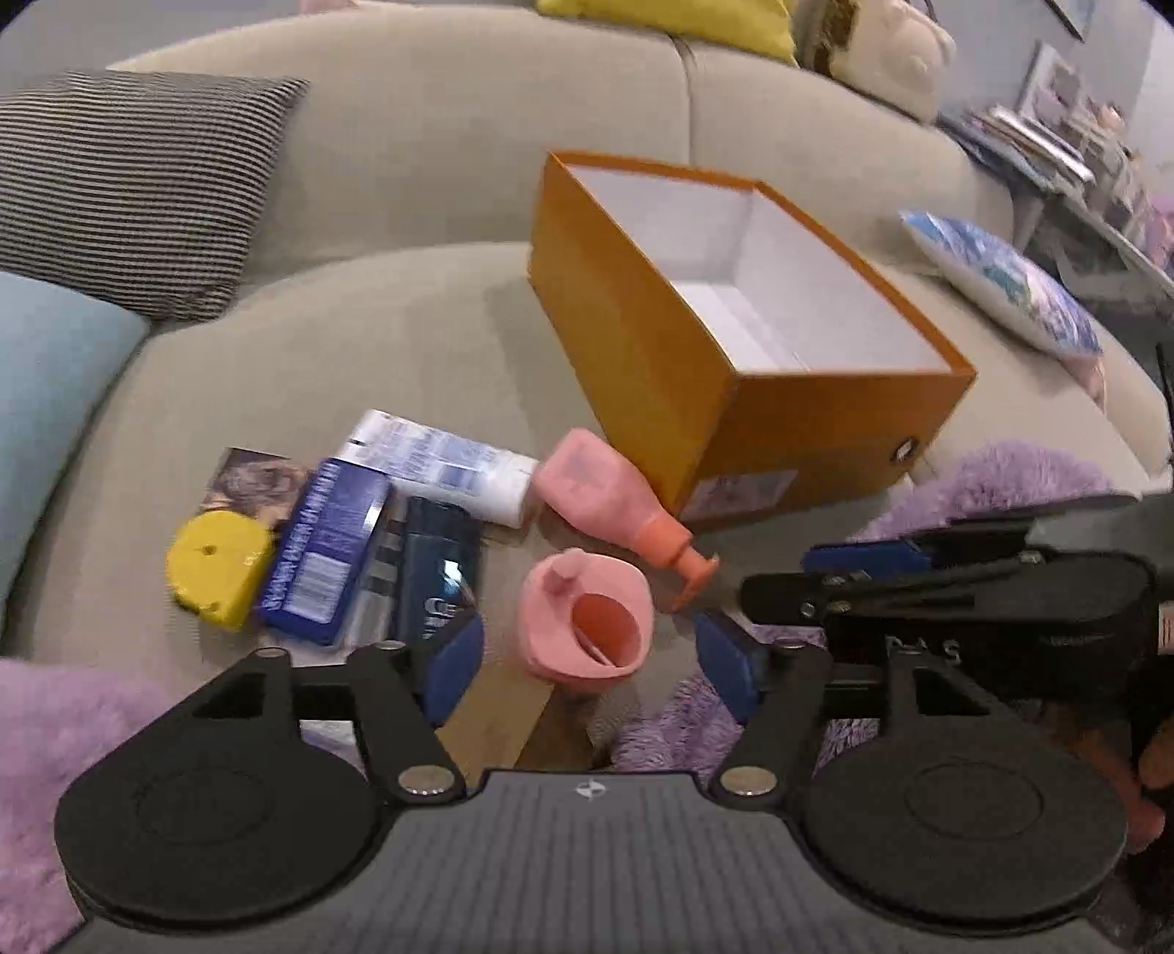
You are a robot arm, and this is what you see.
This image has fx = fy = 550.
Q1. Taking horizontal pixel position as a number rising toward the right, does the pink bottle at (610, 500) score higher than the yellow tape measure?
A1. yes

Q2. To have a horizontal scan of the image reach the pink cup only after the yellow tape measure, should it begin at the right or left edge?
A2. left

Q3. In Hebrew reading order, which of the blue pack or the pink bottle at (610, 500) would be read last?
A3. the blue pack

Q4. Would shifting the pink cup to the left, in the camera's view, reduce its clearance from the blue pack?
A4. yes

